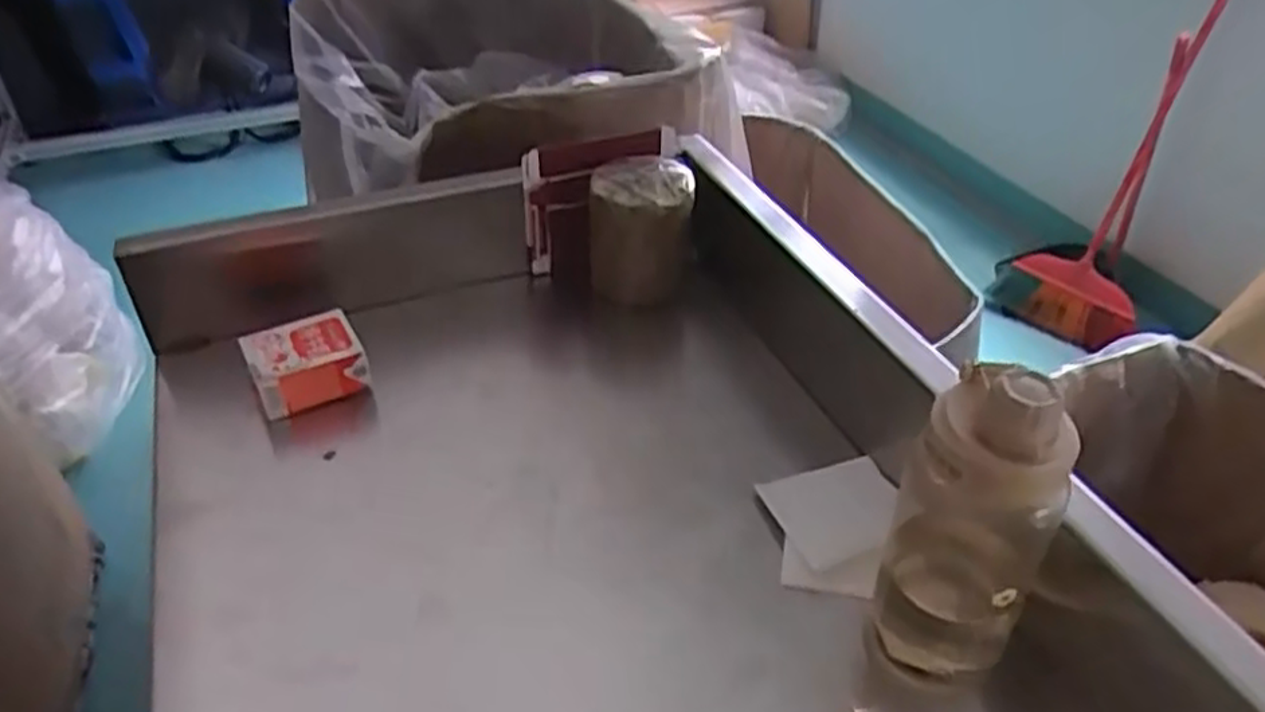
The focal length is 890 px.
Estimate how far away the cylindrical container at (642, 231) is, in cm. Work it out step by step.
Edges: (642, 156), (642, 306)
Actual size ≈ 13.7 cm
Size in the image = 306 - 156 = 150 px
Distance from the camera = focal length * actual size / size in the image = 890 * 13.7 / 150 = 81.3 cm
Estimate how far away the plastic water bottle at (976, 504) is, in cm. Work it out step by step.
Edges: (1034, 371), (901, 676)
Actual size ≈ 18.1 cm
Size in the image = sqrt((1034 - 901)^2 + (676 - 371)^2) = 333 px
Distance from the camera = focal length * actual size / size in the image = 890 * 18.1 / 333 = 48.4 cm
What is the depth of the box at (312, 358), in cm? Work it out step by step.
Edges: (253, 381), (361, 344)
Actual size ≈ 9.3 cm
Size in the image = sqrt((361 - 253)^2 + (381 - 344)^2) = 114 px
Distance from the camera = focal length * actual size / size in the image = 890 * 9.3 / 114 = 72.6 cm
